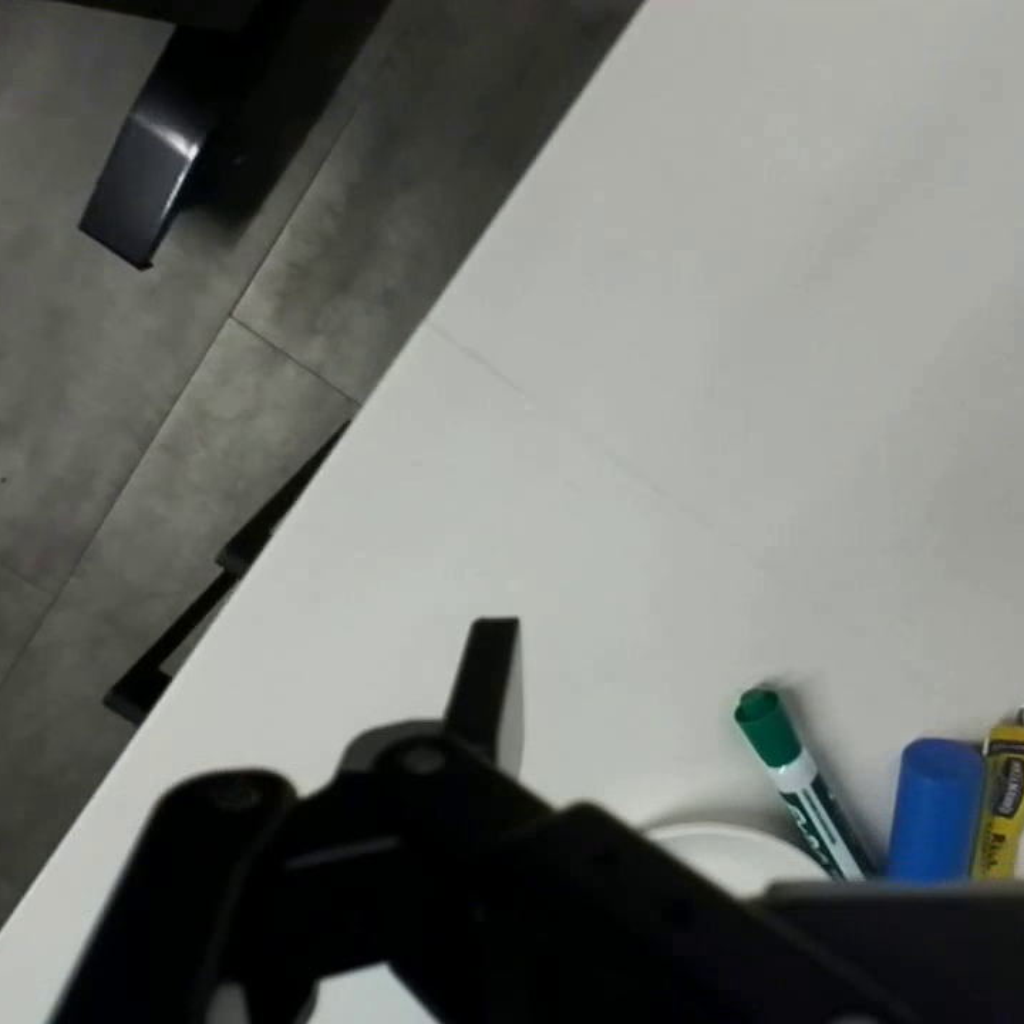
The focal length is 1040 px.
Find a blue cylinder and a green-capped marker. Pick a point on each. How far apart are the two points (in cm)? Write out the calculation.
Blue cylinder: at (942, 763), depth ~ 37.0 cm
Green-capped marker: at (758, 713), depth ~ 37.7 cm
Offset in the image plane ~ 6.6 cm
Depth offset = 37.7 - 37.0 = 0.7 cm
Distance = sqrt(offset in the image plane**2 + depth offset**2) = sqrt(6.6**2 + 0.7**2) = 6.6 cm
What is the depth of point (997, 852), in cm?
39.0
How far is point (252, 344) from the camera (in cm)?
121.3
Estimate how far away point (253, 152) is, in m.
1.14
